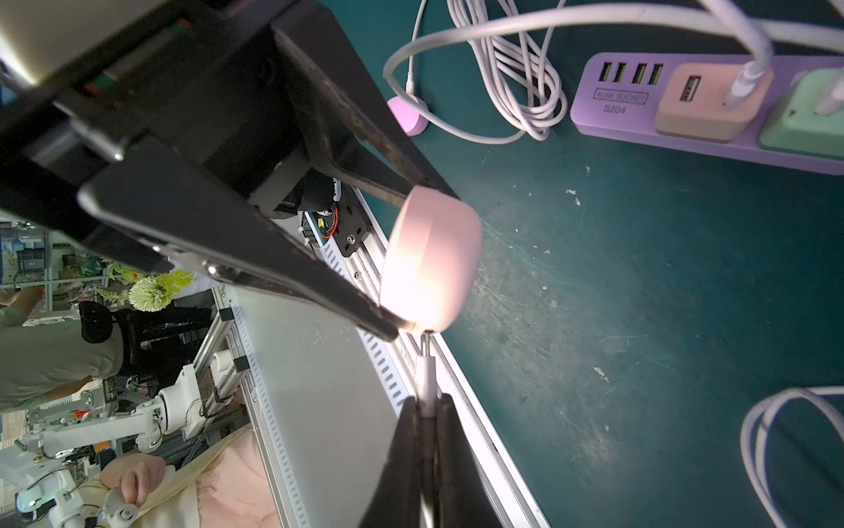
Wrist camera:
- how far between the white charging plug at <425, 379> and the pink headset case at <431, 261>
Report lengths in millimeters. Just the number.
= 35
- Before I do anything, I need to know how wide the pink headset case at <431, 261> is. Report lengths in millimeters. Just the number.
= 27
- Depth reading at the pink headset case at <431, 261>? Report lengths in millimeters. Just the number.
= 83
